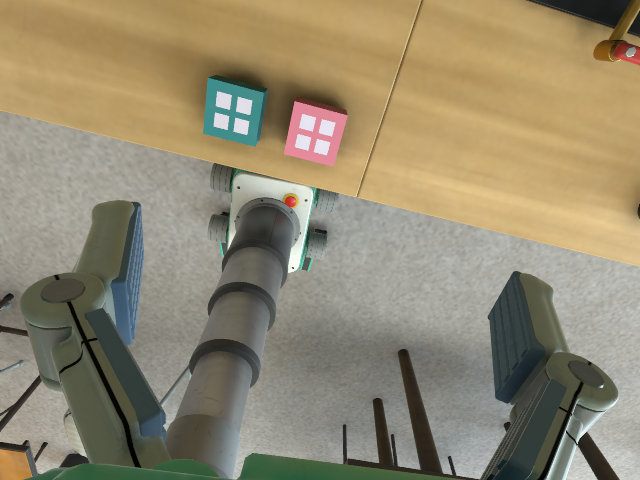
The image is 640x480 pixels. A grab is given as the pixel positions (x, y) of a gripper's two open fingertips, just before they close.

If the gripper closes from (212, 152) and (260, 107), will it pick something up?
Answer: No

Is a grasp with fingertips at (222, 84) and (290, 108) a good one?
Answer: No

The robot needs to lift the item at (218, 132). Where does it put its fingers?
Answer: [[203, 100], [272, 118]]

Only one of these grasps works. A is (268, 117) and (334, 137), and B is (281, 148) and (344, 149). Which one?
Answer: B

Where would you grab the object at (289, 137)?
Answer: [[282, 121], [348, 138]]

